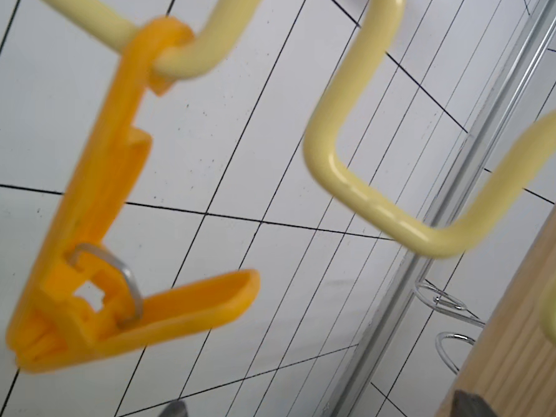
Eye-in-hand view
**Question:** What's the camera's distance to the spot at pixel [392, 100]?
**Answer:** approximately 0.375 m

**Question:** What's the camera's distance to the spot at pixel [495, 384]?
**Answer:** approximately 0.211 m

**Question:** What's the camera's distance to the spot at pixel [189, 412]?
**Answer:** approximately 0.392 m

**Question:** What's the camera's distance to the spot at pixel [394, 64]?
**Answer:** approximately 0.349 m

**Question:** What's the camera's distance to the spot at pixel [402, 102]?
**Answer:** approximately 0.386 m

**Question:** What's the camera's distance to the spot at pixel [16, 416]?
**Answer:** approximately 0.266 m

